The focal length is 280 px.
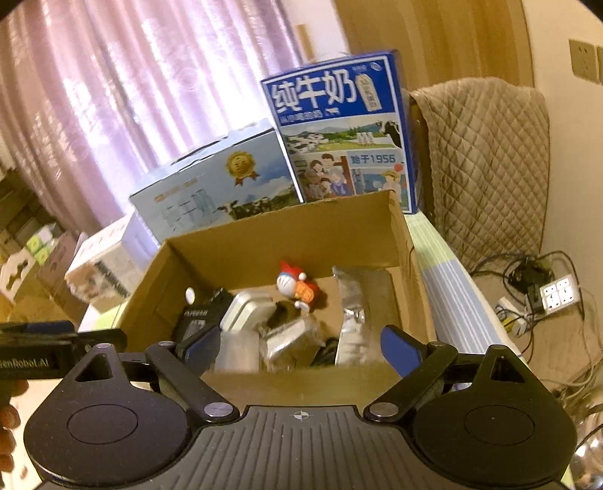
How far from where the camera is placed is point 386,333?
11.4 centimetres

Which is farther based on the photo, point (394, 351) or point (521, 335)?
point (521, 335)

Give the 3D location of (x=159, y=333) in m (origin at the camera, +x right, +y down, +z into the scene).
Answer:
(-0.196, 0.101, 0.347)

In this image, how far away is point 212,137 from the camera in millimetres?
1263

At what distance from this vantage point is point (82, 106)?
0.973 metres

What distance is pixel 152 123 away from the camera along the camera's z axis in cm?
113.9

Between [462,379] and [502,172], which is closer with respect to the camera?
[462,379]

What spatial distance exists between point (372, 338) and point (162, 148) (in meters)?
1.396

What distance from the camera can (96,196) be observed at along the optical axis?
4.309ft

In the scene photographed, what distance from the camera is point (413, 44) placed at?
0.397 meters

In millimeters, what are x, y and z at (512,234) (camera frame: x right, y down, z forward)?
(578, -73, 612)

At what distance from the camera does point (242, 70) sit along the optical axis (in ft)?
3.486

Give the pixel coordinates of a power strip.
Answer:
(558, 294)

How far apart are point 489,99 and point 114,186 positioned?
5.608 ft

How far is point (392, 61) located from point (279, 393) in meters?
0.418

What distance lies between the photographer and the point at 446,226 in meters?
0.573

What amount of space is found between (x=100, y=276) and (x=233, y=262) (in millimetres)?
326
